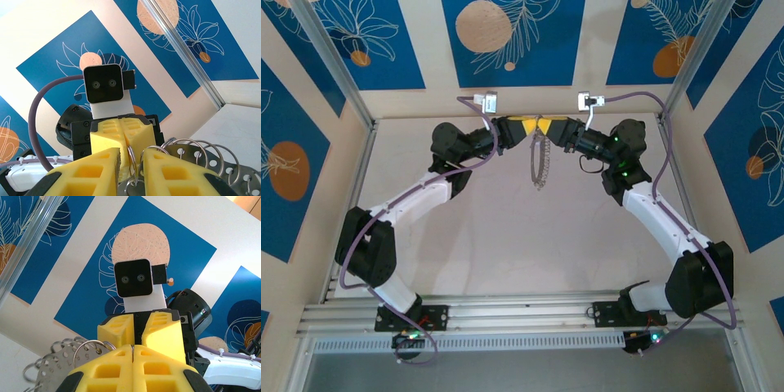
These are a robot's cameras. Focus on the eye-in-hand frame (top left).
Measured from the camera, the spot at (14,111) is 27 inches away.
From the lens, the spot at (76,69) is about 28 inches away.
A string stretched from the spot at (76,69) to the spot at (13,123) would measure 14 inches.
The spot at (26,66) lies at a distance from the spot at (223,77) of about 34 inches.
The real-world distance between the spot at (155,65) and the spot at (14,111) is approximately 26 inches.
